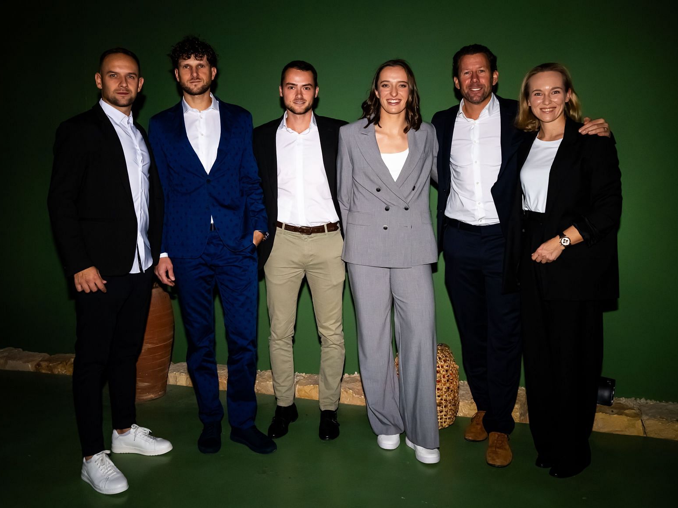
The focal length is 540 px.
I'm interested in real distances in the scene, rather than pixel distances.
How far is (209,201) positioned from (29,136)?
2.76 meters

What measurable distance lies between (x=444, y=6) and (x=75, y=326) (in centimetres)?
403

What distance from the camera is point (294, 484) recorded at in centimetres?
277

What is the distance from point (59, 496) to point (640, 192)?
12.3ft

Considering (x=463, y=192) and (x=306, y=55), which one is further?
(x=306, y=55)

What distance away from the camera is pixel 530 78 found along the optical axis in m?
2.73

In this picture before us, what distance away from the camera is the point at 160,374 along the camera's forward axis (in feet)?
13.1

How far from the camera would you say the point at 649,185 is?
3408mm

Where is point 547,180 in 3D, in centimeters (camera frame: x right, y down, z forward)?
(104, -37, 269)

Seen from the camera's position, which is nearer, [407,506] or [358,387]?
[407,506]

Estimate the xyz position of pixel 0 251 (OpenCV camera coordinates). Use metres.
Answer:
(-3.10, -0.02, 4.94)

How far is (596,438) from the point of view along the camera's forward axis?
325 cm

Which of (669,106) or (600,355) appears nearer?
(600,355)

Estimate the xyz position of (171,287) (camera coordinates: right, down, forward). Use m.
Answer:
(-1.26, 0.25, 4.05)

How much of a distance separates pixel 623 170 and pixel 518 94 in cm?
83

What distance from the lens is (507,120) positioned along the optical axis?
9.70ft

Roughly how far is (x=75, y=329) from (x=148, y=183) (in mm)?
2562

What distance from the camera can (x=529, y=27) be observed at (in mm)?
3496

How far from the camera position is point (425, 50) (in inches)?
146

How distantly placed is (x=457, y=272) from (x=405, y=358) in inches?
22.8

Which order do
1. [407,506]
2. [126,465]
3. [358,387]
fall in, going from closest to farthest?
[407,506] < [126,465] < [358,387]

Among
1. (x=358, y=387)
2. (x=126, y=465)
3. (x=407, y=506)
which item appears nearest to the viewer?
(x=407, y=506)

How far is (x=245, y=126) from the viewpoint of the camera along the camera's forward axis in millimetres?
3122
